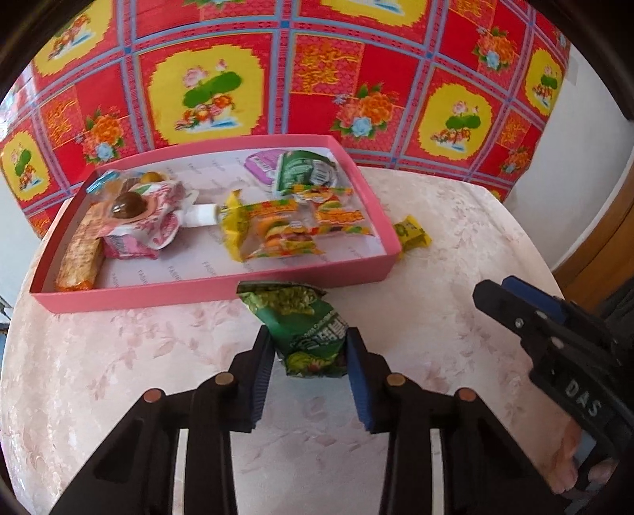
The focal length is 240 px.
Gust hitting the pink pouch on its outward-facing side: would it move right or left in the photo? right
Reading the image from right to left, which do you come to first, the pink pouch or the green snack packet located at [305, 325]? the green snack packet
